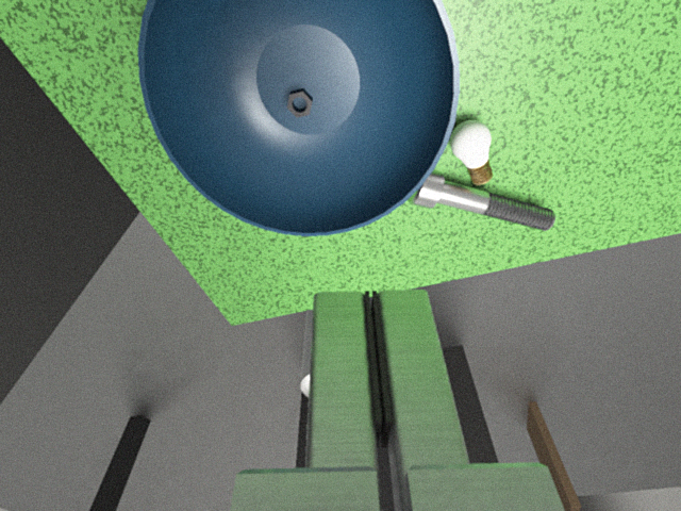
Quick one: depth of the bolt at x=481, y=202?
[A] 29 centimetres [B] 14 centimetres
Answer:
[A] 29 centimetres
Who is nearer to the camera, the spot at pixel x=192, y=339 or the bowl at x=350, y=127?
[A] the bowl at x=350, y=127 [B] the spot at pixel x=192, y=339
Answer:
[A] the bowl at x=350, y=127
Give me the direct distance from the bulb at x=472, y=149 to the spot at pixel x=192, y=339.
[A] 185 centimetres [B] 271 centimetres [C] 396 centimetres [D] 578 centimetres
Answer:
[A] 185 centimetres
Depth to the bulb at x=472, y=149, please.
[A] 85 centimetres [B] 26 centimetres [C] 47 centimetres [D] 14 centimetres
Answer:
[B] 26 centimetres
What's the camera depth reading for the nut at x=302, y=95?
[A] 16 centimetres [B] 25 centimetres [C] 39 centimetres
Answer:
[B] 25 centimetres
How far do you reckon the nut at x=302, y=95 is from the spot at pixel x=588, y=85?
[A] 20 centimetres [B] 37 centimetres [C] 67 centimetres [D] 11 centimetres
Answer:
[A] 20 centimetres
If I'm looking through this camera, how far away is the spot at pixel x=471, y=232?
[A] 172 centimetres [B] 34 centimetres [C] 59 centimetres [D] 101 centimetres
Answer:
[B] 34 centimetres
Estimate the true distance between the bolt at x=481, y=202 and the bowl at x=350, y=127.
[A] 37 centimetres [B] 12 centimetres [C] 18 centimetres [D] 26 centimetres
Answer:
[B] 12 centimetres
